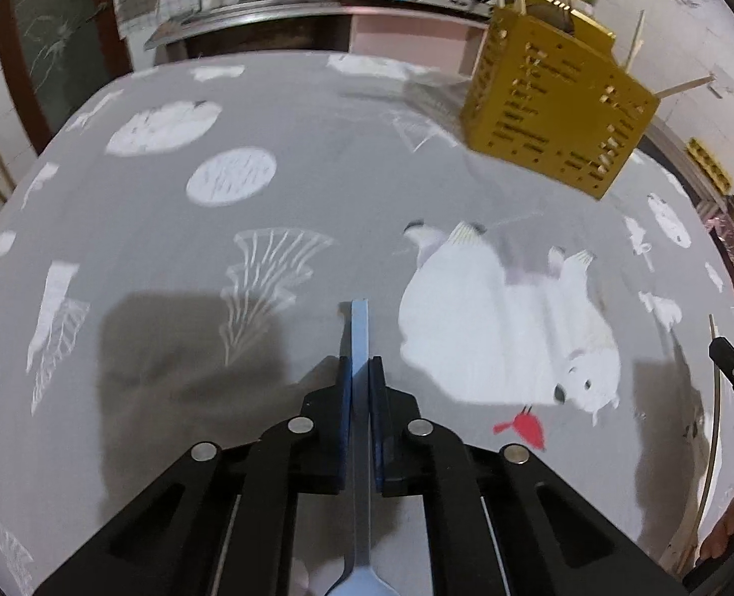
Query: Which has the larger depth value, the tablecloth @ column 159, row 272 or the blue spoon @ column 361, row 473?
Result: the tablecloth
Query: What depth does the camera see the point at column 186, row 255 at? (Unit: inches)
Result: around 5.8 in
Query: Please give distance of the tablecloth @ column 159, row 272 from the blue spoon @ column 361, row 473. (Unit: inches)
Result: around 5.5 in
